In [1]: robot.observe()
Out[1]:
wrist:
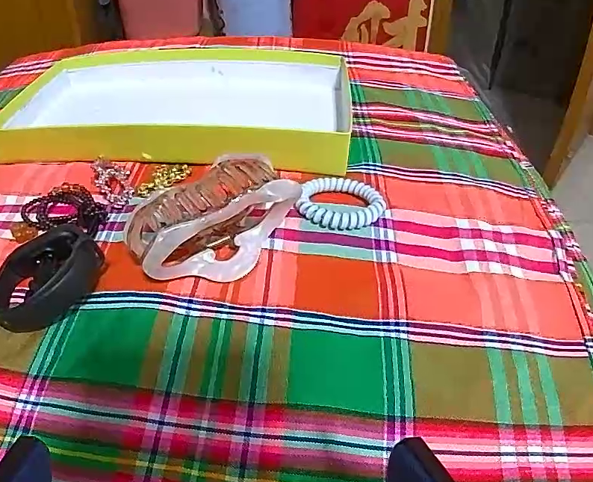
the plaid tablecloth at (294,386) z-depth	0.194 meters.
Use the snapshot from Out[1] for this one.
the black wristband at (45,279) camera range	0.213 meters.
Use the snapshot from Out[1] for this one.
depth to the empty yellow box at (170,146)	0.304 meters.
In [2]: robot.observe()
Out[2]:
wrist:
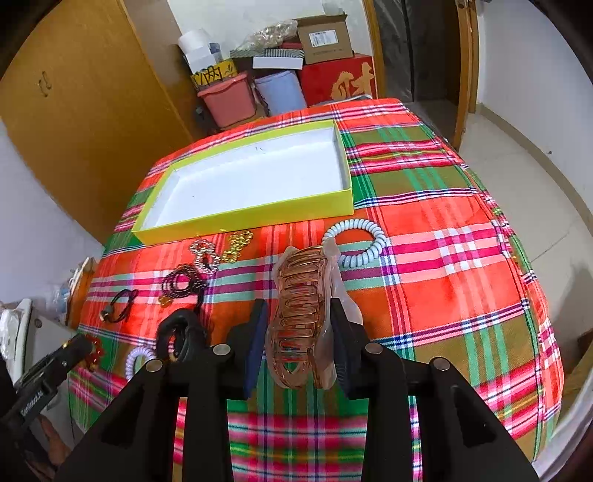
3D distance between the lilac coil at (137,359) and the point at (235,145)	0.316 meters.
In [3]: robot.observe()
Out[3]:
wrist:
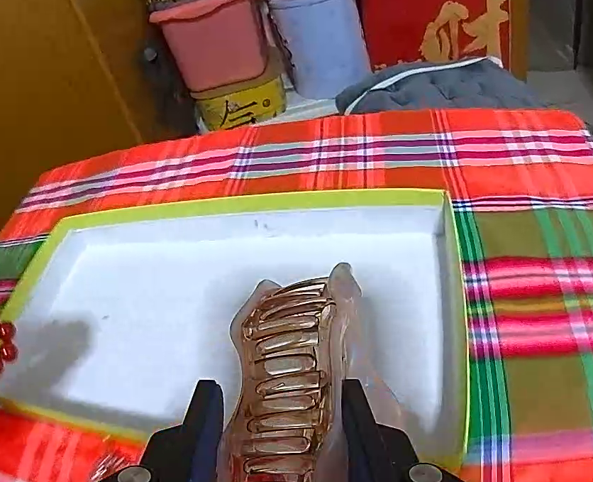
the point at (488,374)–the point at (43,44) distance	0.741 meters.
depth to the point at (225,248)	0.286 meters.
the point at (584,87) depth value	1.314 meters.
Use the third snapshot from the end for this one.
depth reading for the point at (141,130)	0.295 meters.
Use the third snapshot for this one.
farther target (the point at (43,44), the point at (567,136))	The point at (43,44).
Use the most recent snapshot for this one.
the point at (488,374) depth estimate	0.191 meters.
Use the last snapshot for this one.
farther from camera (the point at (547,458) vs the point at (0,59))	The point at (0,59).
